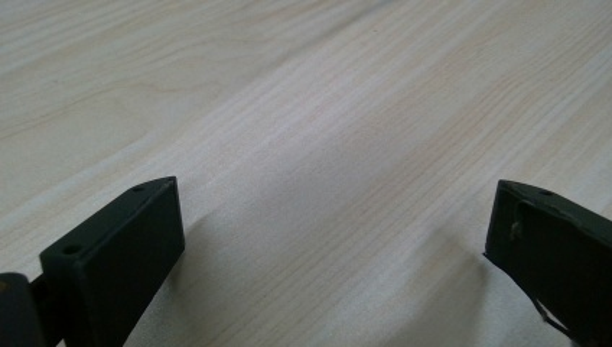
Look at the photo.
Prompt: which is deeper pixel (149, 236) or pixel (194, 107)
[a] pixel (149, 236)
[b] pixel (194, 107)
Response: b

Prompt: which is deeper pixel (218, 74) or pixel (541, 308)
[a] pixel (541, 308)
[b] pixel (218, 74)
Response: b

Prompt: which is deeper pixel (409, 143) or pixel (517, 60)
[a] pixel (517, 60)
[b] pixel (409, 143)
Response: a

Prompt: I need the actual distance from pixel (149, 236) to pixel (517, 60), not the on-screen one.
[a] 16.0 centimetres
[b] 25.6 centimetres
Response: a

Prompt: Distance between pixel (409, 143) and pixel (218, 74) please
[a] 8.2 centimetres
[b] 5.1 centimetres
Response: a

Prompt: Quick one: depth of pixel (248, 123)?
[a] 12.0 centimetres
[b] 38.8 centimetres
[c] 69.9 centimetres
[d] 21.5 centimetres
Response: a

